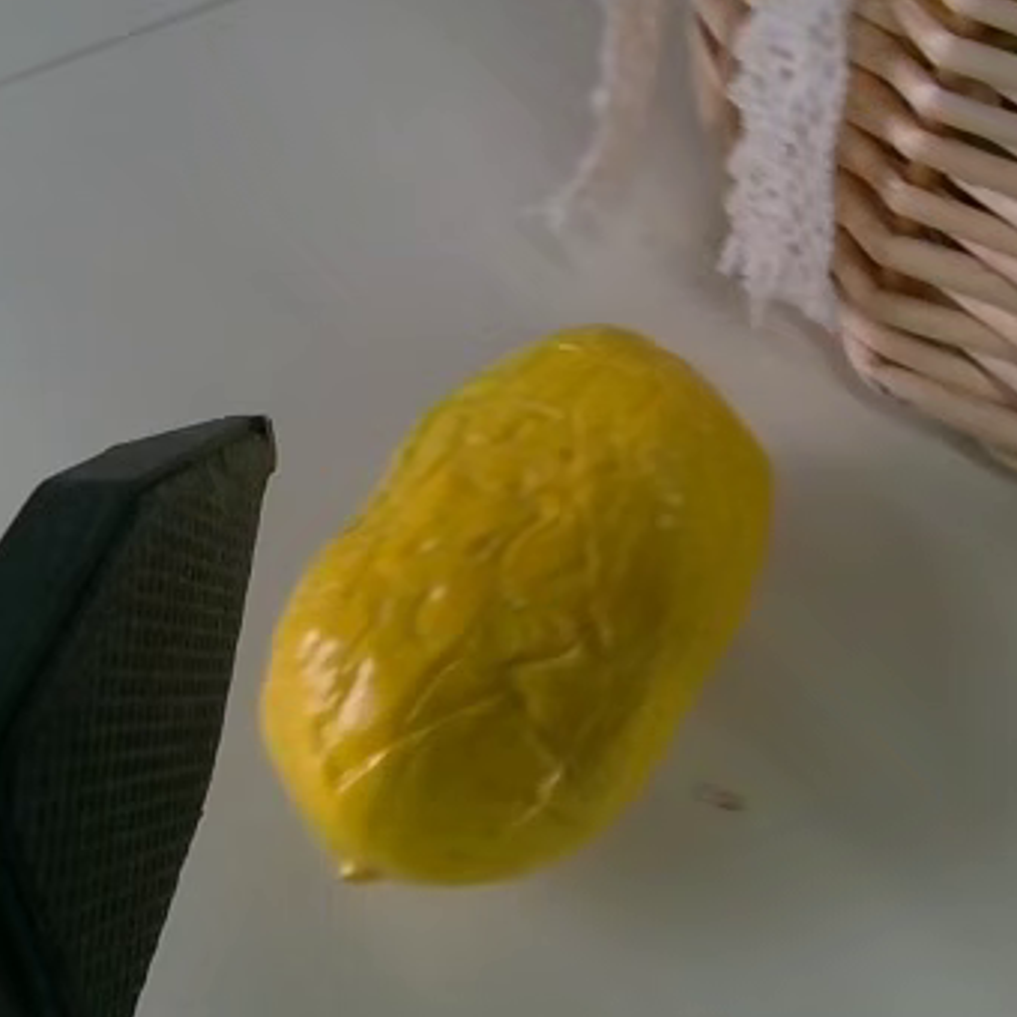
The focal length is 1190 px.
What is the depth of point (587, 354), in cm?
15.6
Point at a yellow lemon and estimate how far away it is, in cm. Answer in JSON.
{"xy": [495, 653], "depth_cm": 12.8}
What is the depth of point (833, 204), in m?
0.168
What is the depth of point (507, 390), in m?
0.152
